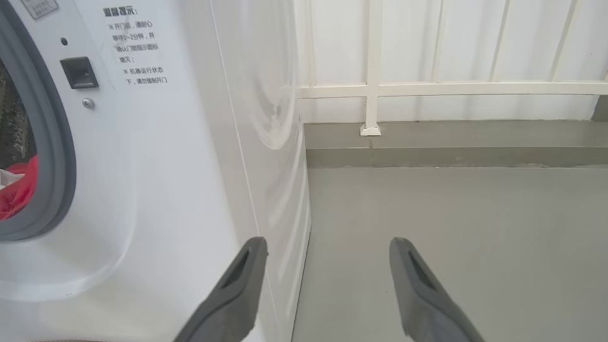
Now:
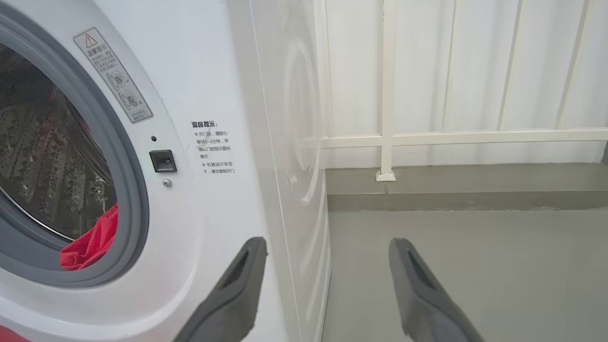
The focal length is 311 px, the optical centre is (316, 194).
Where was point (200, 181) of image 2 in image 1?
[124, 95]
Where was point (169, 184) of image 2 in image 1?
[91, 105]
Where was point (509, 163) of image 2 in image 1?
[498, 119]
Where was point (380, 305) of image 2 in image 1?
[360, 262]
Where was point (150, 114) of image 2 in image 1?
[55, 6]
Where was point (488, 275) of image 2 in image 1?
[473, 231]
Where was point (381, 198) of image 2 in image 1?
[364, 154]
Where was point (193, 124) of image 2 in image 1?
[105, 12]
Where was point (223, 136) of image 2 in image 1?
[147, 28]
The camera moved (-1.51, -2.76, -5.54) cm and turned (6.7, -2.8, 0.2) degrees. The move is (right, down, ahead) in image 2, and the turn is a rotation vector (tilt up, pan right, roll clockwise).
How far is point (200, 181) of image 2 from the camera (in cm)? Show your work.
In image 1: (124, 95)
Lens distortion: small
With the camera's turn undone = (124, 95) rotated by (-6.7, 2.8, -0.2) degrees = (149, 137)
Disparity in x = 149 − 200 = -51 px
Pixels from centre = 149 − 316 = -167 px
Depth = (focal length × move right − pixels from centre × move ahead) ÷ disparity = (311 × (-1.51) − (-167) × (-5.54)) ÷ (-51) = (-469.61 − 925.18) ÷ (-51) = -1394.79 ÷ (-51) = 27.3 cm
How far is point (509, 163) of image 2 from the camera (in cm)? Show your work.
In image 1: (498, 119)
Lens distortion: small
With the camera's turn undone = (498, 119) rotated by (-6.7, 2.8, -0.2) degrees = (515, 154)
Disparity in y = 154 − 163 = -9 px, too small to triangulate
Depth by eye ≈ 110.7 cm
